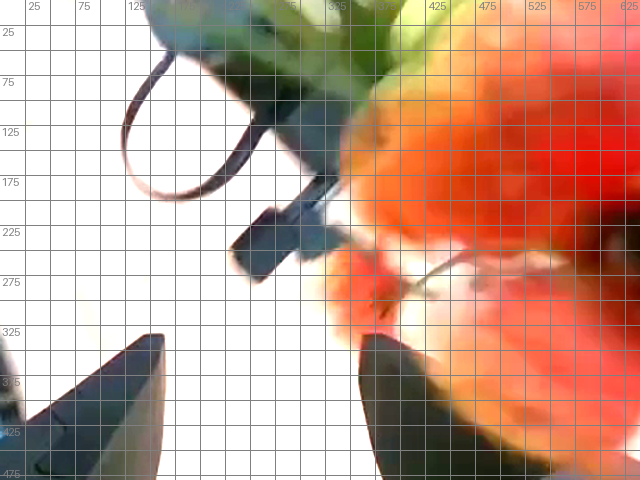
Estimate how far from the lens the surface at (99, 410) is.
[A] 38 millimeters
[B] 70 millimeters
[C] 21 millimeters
[B]
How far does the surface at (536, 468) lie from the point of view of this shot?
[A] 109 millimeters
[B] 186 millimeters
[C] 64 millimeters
[C]
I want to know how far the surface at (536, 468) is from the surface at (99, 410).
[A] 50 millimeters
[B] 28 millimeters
[A]
